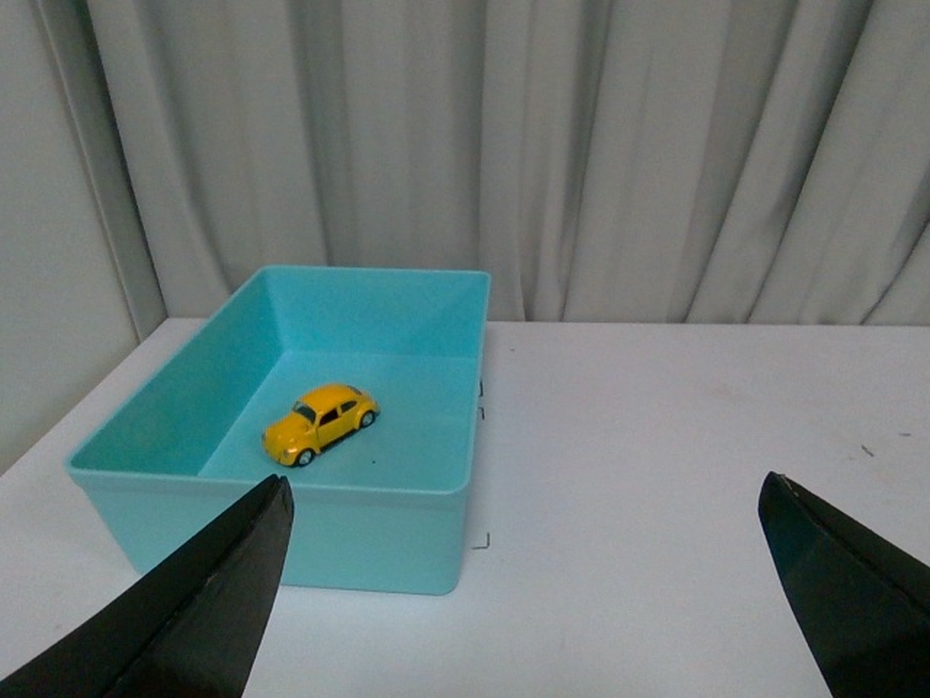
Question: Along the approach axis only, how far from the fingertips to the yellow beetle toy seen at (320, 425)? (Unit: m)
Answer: 0.300 metres

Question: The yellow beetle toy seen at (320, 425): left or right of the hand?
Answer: Left

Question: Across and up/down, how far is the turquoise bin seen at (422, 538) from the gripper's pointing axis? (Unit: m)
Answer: Left: 0.034 metres, down: 0.195 metres

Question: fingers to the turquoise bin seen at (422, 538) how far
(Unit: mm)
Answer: 258 millimetres

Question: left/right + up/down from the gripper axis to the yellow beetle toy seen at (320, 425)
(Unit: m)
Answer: Left: 0.124 metres, down: 0.211 metres

